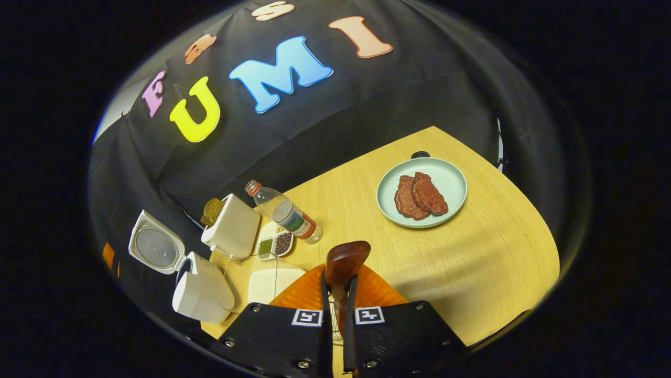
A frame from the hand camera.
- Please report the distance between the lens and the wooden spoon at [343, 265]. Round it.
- 9 cm
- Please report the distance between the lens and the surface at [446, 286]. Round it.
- 18 cm
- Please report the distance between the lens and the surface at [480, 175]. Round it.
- 27 cm
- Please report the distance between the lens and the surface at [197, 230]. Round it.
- 75 cm
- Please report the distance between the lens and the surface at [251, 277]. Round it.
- 40 cm
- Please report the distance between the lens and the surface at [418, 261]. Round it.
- 24 cm
